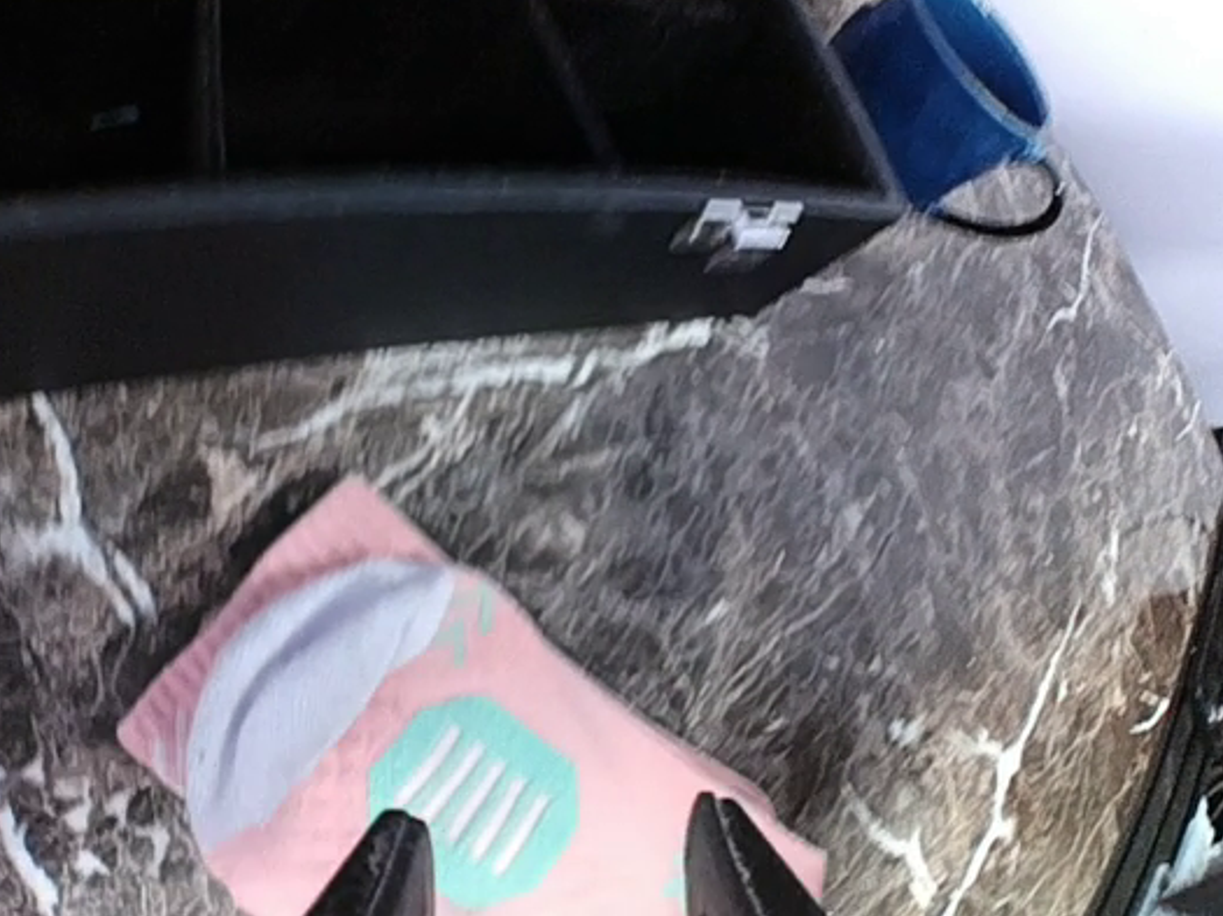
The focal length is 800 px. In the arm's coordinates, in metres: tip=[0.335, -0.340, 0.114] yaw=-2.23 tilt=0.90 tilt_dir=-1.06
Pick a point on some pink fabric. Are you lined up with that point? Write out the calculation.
Pink fabric: pixel (599, 912)
Going straight down, the gripper lands at: (373, 783)
Error right in the image ≈ 0.053 m
Error up in the image ≈ -0.034 m
Image right, in the arm's axes = (cos(yaw), sin(yaw)) = (cos(-2.23), sin(-2.23)) = (-0.612, -0.790)
Image up, in the arm's axes = (-sin(yaw), cos(yaw)) = (0.790, -0.612)
Move = error right × image right + error up × image up = 0.053 × (-0.612, -0.790) + (-0.034) × (0.790, -0.612) = (-0.059, -0.021) m
New position = tip + move = (0.335, -0.340) + (-0.059, -0.021) = (0.276, -0.361) m
Length of the move = √((-0.059)² + (-0.021)²) = 0.063 m
Lined up (within 0.02 m)? 0.063 ≥ 0.02, so no
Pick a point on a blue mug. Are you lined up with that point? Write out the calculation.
Blue mug: pixel (951, 96)
Going straight down, the gripper lands at: (373, 783)
Error right in the image ≈ 0.171 m
Error up in the image ≈ 0.214 m
Image right, in the arm's axes = (cos(yaw), sin(yaw)) = (cos(-2.23), sin(-2.23)) = (-0.612, -0.790)
Image up, in the arm's axes = (-sin(yaw), cos(yaw)) = (0.790, -0.612)
Move = error right × image right + error up × image up = 0.171 × (-0.612, -0.790) + 0.214 × (0.790, -0.612) = (0.064, -0.266) m
New position = tip + move = (0.335, -0.340) + (0.064, -0.266) = (0.399, -0.606) m
Length of the move = √(0.064² + (-0.266)²) = 0.274 m
Lined up (within 0.02 m)? 0.274 ≥ 0.02, so no
